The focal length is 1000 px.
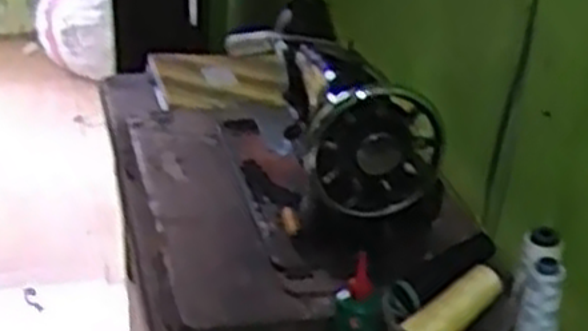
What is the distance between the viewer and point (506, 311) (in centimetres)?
99.2

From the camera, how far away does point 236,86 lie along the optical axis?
4.996ft

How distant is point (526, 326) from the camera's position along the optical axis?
0.934m

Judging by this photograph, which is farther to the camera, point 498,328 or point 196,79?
point 196,79

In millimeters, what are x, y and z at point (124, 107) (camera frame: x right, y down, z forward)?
(-239, -82, 1484)

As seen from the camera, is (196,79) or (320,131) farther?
(196,79)

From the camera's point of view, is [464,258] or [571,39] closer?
[464,258]

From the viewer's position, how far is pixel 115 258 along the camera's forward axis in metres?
2.658

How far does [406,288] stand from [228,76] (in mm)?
696

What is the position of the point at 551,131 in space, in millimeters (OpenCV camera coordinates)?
(287, -39, 1101)

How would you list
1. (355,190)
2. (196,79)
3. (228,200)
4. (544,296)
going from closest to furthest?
(544,296) → (355,190) → (228,200) → (196,79)

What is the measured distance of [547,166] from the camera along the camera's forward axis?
1104 mm

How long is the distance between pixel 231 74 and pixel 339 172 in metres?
0.599

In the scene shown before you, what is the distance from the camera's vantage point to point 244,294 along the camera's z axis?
1.026m

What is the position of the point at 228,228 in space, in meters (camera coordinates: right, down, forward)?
(-0.072, 0.071, 1.133)

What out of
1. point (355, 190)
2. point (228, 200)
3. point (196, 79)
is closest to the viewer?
point (355, 190)

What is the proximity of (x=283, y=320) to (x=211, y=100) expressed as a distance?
1.937ft

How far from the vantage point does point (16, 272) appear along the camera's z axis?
2.673 meters

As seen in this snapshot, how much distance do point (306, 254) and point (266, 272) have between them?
47 mm

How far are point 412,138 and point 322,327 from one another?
0.687 feet

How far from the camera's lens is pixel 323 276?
1046mm

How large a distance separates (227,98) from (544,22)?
1.895ft

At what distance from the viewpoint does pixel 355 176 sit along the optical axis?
101.3 centimetres
